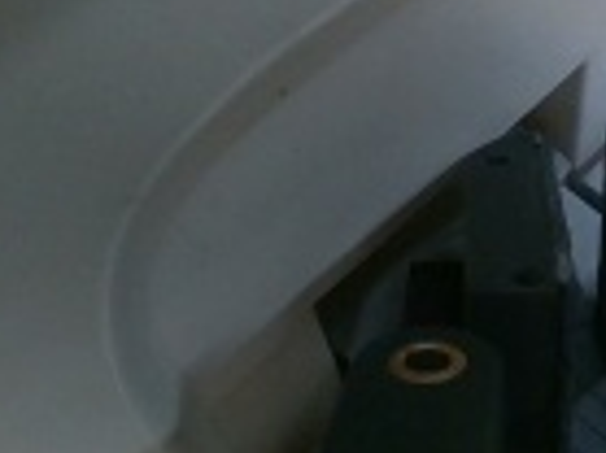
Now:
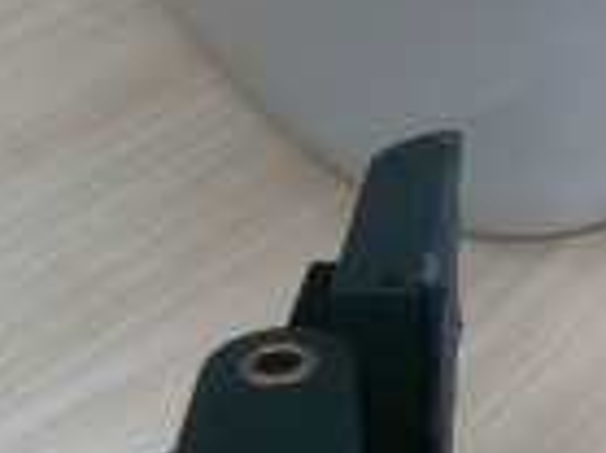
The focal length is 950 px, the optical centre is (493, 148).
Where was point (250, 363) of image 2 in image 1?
on the gripper
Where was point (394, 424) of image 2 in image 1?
on the gripper
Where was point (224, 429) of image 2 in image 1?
on the gripper
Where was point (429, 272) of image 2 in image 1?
on the gripper
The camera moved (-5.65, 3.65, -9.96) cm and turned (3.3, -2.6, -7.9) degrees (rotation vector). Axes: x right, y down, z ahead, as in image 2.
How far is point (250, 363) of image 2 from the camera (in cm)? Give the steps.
In image 1: it moves with the camera, so can't triangulate
Depth by eye ≈ 7.1 cm
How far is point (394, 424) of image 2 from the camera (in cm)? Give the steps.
In image 1: it moves with the camera, so can't triangulate
Depth by eye ≈ 7.7 cm
